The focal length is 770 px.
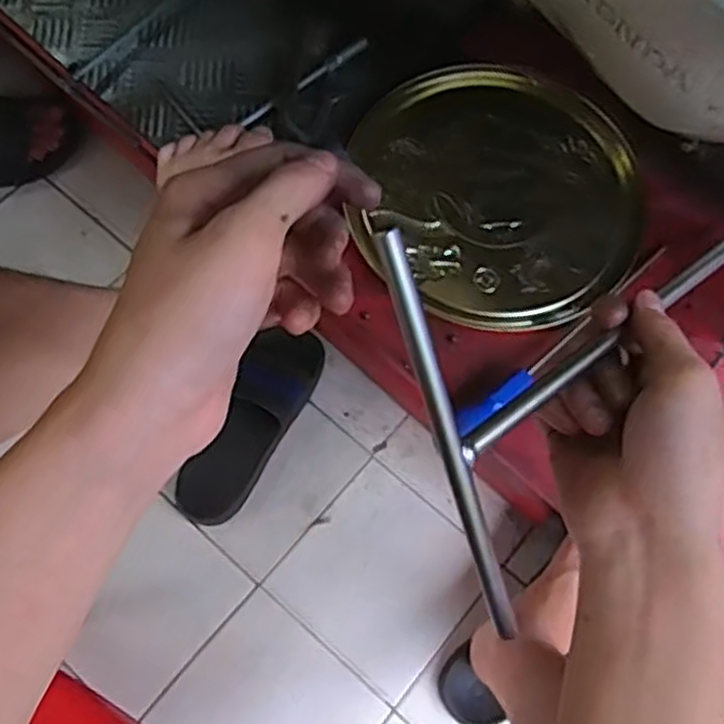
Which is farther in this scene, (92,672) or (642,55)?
(92,672)

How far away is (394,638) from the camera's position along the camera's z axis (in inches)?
33.47

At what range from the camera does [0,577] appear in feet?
0.780

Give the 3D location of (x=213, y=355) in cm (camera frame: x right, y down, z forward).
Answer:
(-4.9, -0.2, 25.0)

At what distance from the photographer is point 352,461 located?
0.912m

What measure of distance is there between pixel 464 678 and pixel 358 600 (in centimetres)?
14.0

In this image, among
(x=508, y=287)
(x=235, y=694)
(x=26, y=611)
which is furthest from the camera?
(x=235, y=694)

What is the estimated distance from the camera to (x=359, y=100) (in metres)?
0.725

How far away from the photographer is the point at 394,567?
87.7 centimetres

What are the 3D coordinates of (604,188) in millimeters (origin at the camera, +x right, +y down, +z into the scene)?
(216, -154, 683)

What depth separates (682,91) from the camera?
1.379 feet

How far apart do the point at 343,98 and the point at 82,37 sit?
25.1 centimetres

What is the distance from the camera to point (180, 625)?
83.1 cm

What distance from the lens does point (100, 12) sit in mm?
731

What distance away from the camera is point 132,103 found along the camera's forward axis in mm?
702

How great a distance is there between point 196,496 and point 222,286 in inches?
25.95

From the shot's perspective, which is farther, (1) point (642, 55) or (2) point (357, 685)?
(2) point (357, 685)

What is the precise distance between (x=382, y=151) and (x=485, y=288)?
0.157 m

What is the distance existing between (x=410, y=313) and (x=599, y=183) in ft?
1.567

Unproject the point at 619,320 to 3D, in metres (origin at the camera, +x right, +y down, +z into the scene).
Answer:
(0.116, -0.018, 0.345)

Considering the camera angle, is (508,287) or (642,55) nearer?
(642,55)

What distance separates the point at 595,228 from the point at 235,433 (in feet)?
1.455

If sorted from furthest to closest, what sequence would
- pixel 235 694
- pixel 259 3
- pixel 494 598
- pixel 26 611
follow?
pixel 235 694, pixel 259 3, pixel 494 598, pixel 26 611
